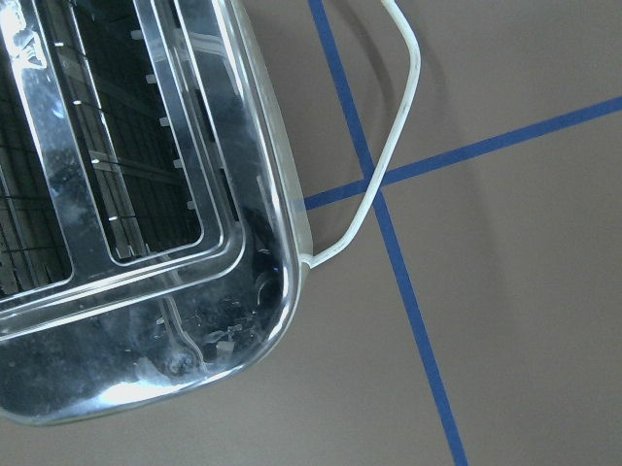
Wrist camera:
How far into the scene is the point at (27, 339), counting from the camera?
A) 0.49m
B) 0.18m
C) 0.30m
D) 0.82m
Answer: B
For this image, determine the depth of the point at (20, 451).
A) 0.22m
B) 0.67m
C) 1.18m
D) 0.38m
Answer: D
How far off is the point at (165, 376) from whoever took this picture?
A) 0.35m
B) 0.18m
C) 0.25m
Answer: B
